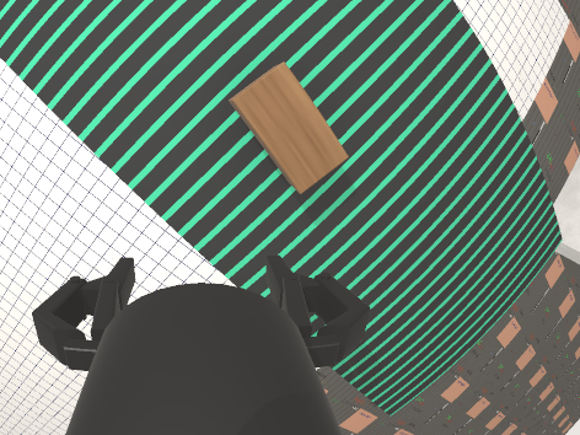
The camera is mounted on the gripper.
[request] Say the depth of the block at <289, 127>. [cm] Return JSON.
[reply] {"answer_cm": 18.3}
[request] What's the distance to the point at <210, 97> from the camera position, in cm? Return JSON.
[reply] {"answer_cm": 19.3}
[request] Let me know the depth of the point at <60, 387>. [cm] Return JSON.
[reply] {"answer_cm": 23.3}
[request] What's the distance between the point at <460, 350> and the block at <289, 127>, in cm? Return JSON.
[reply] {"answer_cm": 28.0}
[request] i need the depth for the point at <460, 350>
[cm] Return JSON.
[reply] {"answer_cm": 31.6}
